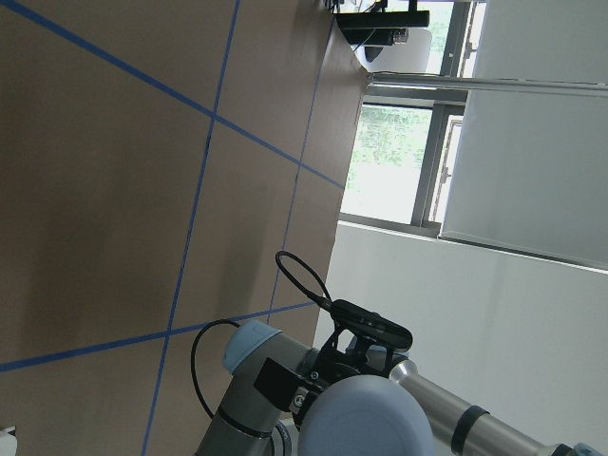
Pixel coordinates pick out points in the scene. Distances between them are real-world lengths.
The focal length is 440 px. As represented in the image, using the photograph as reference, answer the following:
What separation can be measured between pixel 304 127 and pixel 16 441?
2.810ft

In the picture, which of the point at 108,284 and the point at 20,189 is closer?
the point at 20,189

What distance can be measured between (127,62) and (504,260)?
1.44m

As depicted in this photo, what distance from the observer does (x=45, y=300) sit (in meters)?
0.54

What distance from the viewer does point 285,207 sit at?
110.2 cm

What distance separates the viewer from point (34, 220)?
0.51m

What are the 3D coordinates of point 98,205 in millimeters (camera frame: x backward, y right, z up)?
(-595, -277, 33)

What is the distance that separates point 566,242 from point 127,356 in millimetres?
1547

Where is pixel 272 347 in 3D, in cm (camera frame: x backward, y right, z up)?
(-54.1, -3.9, -14.4)

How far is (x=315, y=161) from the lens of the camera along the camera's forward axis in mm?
1211

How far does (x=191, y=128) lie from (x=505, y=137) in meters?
1.42

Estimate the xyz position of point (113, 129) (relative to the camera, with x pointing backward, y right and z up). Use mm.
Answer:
(-592, -256, 135)

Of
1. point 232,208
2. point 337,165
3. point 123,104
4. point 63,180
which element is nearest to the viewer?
point 63,180

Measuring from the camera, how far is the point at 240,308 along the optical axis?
0.99 m

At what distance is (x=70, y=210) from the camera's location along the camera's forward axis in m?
0.56

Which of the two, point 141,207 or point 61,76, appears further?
point 141,207

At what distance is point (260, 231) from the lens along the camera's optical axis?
1.02 m

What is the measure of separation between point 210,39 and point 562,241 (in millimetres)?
1457

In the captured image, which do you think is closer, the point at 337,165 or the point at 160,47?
the point at 160,47

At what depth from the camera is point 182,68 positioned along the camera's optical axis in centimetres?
68.8

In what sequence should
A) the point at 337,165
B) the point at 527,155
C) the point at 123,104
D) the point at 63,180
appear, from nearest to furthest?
the point at 63,180
the point at 123,104
the point at 337,165
the point at 527,155

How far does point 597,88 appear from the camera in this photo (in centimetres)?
127.7

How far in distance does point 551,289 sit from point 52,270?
5.030ft
